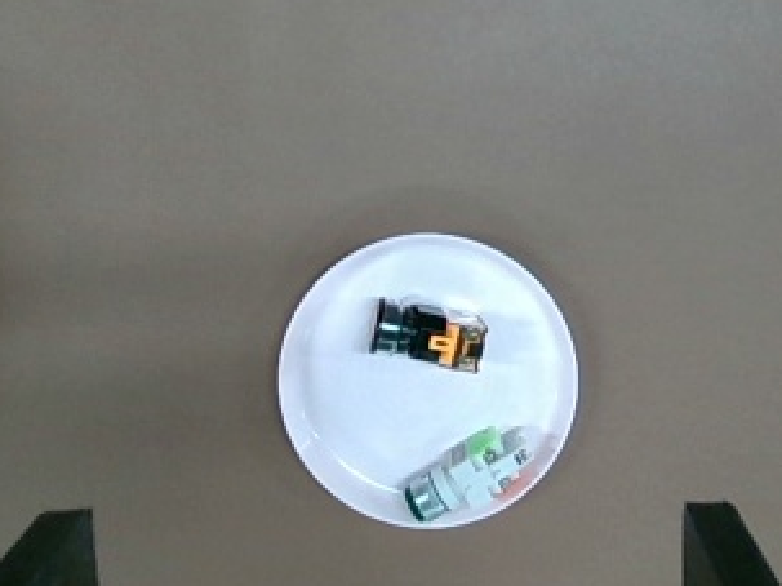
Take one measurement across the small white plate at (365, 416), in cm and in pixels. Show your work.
True size ≈ 18.4 cm
Opposite edges: (286, 429), (562, 319)
Apparent size = √((562 - 286)² + (429 - 319)²) = 297 px
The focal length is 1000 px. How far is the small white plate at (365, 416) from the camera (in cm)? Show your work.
Depth = focal length · true size / apparent size = 1000 · 18.4 / 297 = 62.0 cm
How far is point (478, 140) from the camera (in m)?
0.623
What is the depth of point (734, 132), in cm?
62.1
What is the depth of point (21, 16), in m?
0.620
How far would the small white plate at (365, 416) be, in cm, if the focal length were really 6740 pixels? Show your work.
Depth = focal length · true size / apparent size = 6740 · 18.4 / 297 = 417.6 cm
